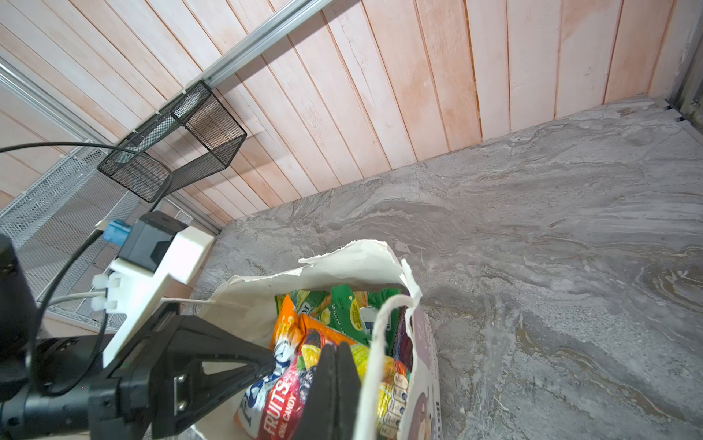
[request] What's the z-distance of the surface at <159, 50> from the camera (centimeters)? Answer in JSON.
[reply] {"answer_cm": 50.8}
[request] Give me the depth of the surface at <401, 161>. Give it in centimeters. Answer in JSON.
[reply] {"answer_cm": 59.9}
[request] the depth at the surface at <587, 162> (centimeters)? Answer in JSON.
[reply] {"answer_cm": 39.6}
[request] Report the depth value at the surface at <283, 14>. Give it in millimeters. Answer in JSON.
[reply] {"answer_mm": 384}
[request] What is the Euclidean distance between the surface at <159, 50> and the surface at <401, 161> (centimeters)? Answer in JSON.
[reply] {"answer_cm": 56.9}
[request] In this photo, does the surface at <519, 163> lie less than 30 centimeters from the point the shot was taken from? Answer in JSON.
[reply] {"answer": false}
